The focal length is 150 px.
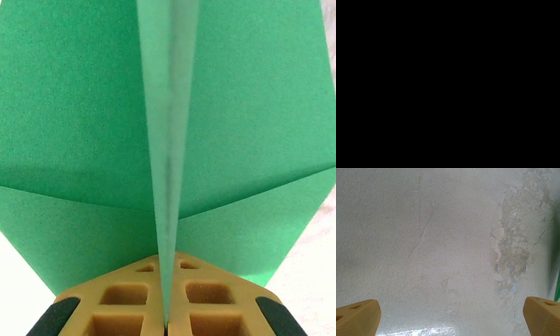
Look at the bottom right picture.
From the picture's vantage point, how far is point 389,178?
0.439ft

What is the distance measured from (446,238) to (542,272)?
0.676 feet

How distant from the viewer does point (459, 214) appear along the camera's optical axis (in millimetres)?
172

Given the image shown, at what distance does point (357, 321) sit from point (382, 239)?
0.08m

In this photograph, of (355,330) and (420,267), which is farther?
(420,267)

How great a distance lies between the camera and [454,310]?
0.17 meters

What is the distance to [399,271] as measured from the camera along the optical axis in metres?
0.14

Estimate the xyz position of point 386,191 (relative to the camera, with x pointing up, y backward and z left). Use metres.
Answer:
(0.056, -0.133, 0.057)

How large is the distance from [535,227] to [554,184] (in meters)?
0.10

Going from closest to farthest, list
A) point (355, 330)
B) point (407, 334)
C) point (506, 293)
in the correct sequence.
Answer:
point (355, 330) → point (407, 334) → point (506, 293)

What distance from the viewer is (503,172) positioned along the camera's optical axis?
0.20 m

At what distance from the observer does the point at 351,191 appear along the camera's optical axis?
0.12 meters

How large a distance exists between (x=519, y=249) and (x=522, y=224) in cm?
4.2

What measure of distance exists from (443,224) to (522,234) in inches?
5.66

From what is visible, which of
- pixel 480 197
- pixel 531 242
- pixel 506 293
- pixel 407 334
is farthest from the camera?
pixel 531 242

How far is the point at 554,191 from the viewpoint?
0.27 meters

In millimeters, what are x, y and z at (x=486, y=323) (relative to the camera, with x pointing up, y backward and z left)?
(-100, -200, -54)

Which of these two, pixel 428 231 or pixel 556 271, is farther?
pixel 556 271

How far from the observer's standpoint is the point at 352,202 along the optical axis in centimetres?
12.1

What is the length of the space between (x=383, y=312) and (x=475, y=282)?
111mm

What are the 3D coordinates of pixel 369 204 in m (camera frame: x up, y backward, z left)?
(0.042, -0.127, 0.069)

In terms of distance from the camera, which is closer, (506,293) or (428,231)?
(428,231)

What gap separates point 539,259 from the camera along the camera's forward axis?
255 mm
